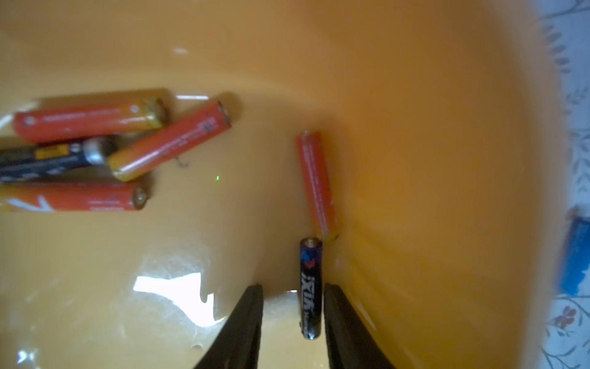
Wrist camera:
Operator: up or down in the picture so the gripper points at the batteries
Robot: up
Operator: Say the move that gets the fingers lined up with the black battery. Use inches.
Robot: 0.3 in to the right, 0.4 in up
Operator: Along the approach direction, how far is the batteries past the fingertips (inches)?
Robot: approximately 0.3 in
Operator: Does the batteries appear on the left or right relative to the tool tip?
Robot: left
